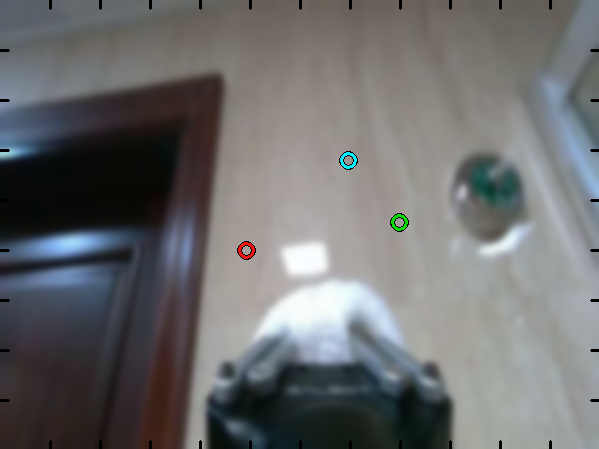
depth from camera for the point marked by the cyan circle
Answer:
19.2 inches
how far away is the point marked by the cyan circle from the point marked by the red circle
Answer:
7.6 inches
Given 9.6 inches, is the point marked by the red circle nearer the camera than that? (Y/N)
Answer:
N
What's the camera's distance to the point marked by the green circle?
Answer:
17.3 inches
